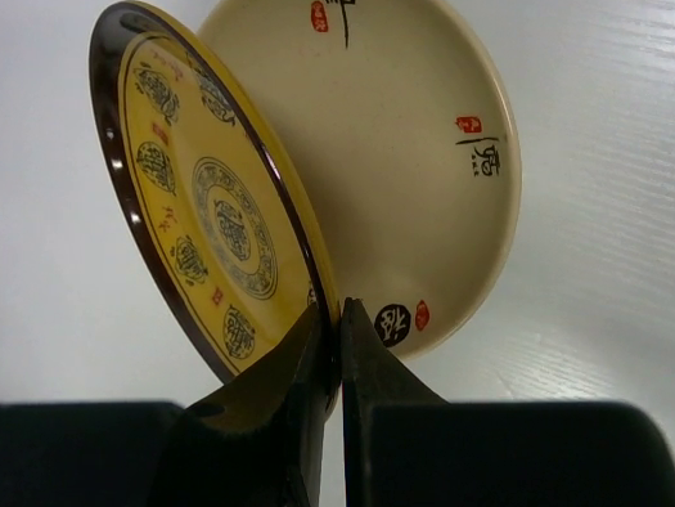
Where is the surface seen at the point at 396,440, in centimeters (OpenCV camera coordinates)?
(0.4, 1.2, 3.2)

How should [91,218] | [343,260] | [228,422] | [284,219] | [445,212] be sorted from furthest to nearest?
1. [91,218]
2. [343,260]
3. [445,212]
4. [284,219]
5. [228,422]

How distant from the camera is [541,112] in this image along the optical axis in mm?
172

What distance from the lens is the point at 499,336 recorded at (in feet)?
0.633

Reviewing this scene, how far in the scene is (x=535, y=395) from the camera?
0.190 m

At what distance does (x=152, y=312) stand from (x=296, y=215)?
0.592 ft

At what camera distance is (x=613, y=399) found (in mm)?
178

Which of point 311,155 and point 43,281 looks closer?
point 311,155

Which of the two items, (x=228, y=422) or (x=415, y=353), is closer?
(x=228, y=422)

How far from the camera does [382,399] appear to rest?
0.078 metres

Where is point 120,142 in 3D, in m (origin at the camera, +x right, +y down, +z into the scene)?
(-0.082, -0.042, 0.194)

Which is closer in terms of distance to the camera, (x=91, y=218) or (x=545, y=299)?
(x=545, y=299)

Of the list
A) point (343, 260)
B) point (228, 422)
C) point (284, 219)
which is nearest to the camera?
point (228, 422)

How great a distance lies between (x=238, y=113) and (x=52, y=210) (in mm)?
227

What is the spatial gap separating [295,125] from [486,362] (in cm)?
11.7

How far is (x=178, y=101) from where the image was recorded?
165 mm

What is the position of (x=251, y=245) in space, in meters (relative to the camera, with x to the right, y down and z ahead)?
(-0.030, -0.003, 0.179)

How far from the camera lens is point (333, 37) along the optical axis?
0.560 feet

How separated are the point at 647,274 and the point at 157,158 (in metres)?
0.179

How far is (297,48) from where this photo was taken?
0.178 meters

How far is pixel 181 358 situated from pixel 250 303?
9.1 centimetres

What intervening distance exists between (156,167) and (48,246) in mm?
152

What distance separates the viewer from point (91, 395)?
307 mm
